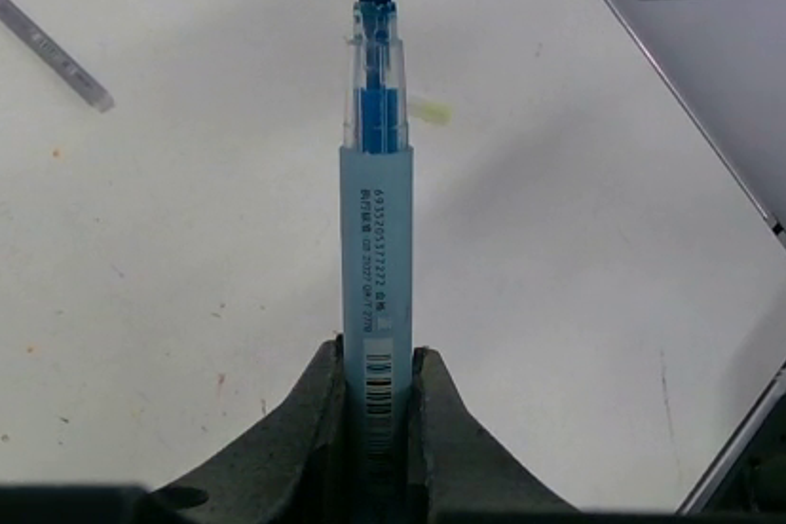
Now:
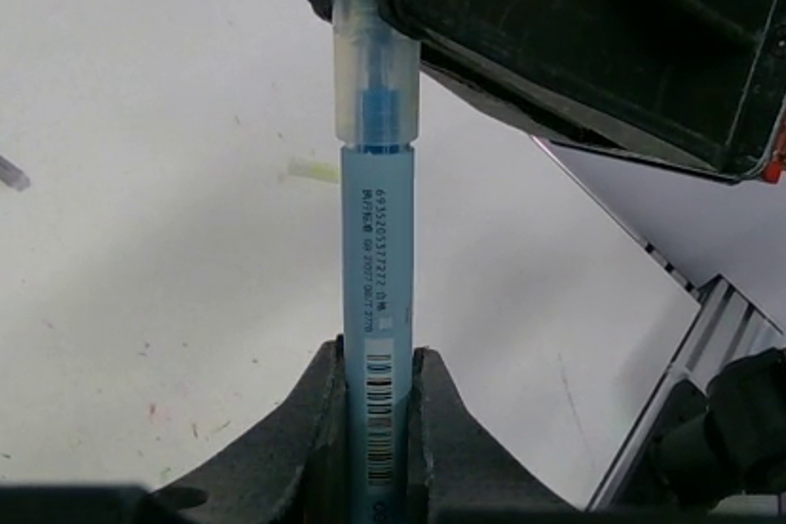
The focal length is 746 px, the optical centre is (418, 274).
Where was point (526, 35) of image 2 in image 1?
moved
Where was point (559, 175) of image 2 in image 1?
[693, 135]
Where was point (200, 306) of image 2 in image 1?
[283, 264]
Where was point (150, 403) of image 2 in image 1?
[221, 372]
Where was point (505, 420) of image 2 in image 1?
[594, 421]
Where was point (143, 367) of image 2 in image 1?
[216, 330]
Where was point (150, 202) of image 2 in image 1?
[242, 135]
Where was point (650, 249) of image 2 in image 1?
[778, 230]
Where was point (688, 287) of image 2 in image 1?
out of view
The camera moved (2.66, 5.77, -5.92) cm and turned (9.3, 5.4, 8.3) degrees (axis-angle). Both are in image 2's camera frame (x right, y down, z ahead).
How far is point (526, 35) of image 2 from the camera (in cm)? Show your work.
In image 1: it moved, so can't triangulate
Estimated depth: about 11.2 cm
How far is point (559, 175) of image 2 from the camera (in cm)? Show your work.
In image 1: (693, 135)
Lens distortion: small
Corrected for the turn = (693, 135) rotated by (-9.3, -5.4, -8.3) degrees = (598, 228)
Disparity in y = 228 - 175 = 53 px
Pixels from centre = 228 - 274 = -46 px
Depth = (focal length * move down - pixels from centre * move ahead) / disparity = (746 * 5.77 - (-46) * (-5.92)) / 53 = (4304.42 - 272.32) / 53 = 4032.1 / 53 = 76.1 cm
